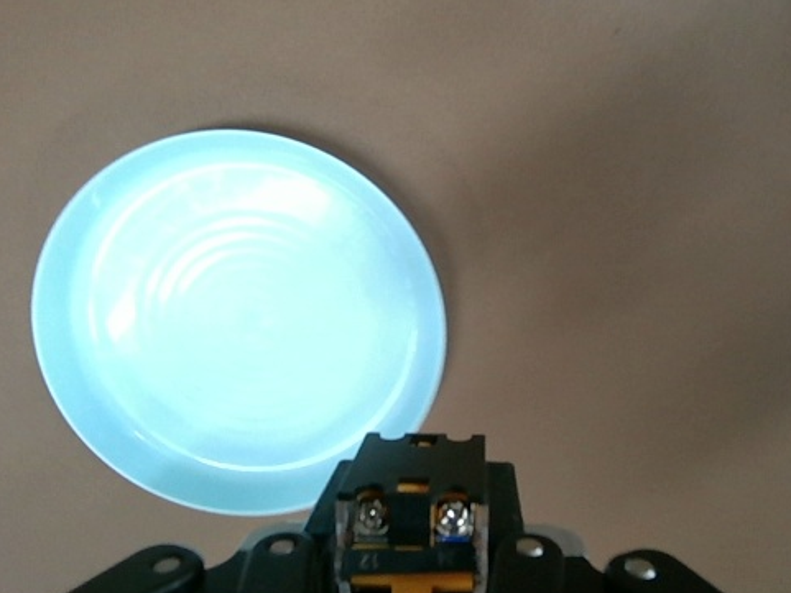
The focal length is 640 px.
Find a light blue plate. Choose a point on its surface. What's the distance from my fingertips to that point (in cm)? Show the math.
Where the fingertips would meet: at (422, 520), depth ~ 16.4 cm
Light blue plate: at (239, 317), depth ~ 30.2 cm
Forward = object depth - fingertip depth = 30.2 - 16.4 = 13.8 cm
Right of the fingertips ~ -9.6 cm
Down from the fingertips ~ -4.4 cm
Distance = sqrt(forward**2 + right**2 + down**2) = sqrt(13.8**2 + (-9.6)**2 + (-4.4)**2) = 17.4 cm
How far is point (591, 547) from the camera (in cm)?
35.5
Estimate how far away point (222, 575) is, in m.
0.115
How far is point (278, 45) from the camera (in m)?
0.281
